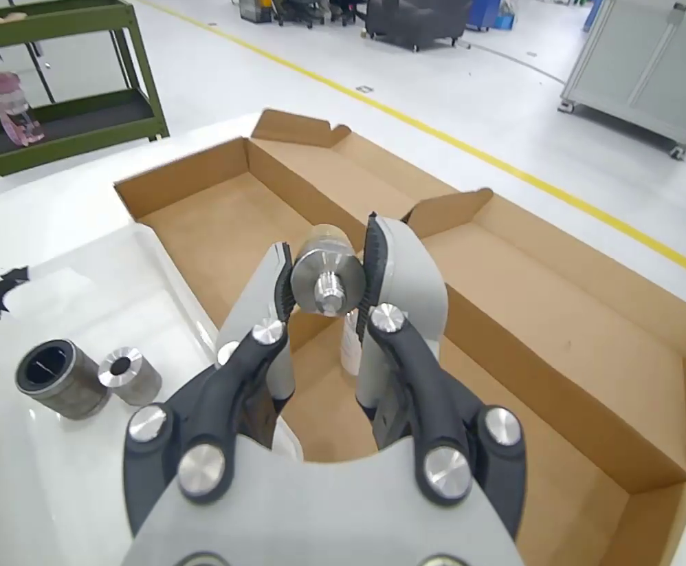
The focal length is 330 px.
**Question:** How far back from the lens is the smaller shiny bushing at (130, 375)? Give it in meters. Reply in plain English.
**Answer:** Looking through the camera, the smaller shiny bushing at (130, 375) is about 0.295 meters away.

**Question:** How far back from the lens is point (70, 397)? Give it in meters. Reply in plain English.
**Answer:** Looking through the camera, point (70, 397) is about 0.288 meters away.

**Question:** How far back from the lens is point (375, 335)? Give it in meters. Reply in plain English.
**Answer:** Looking through the camera, point (375, 335) is about 0.091 meters away.

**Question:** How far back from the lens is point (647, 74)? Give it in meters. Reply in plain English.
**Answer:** Looking through the camera, point (647, 74) is about 1.704 meters away.

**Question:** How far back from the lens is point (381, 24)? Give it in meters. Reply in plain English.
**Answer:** Looking through the camera, point (381, 24) is about 2.937 meters away.

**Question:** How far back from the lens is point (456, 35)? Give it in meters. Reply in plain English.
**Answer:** Looking through the camera, point (456, 35) is about 2.982 meters away.

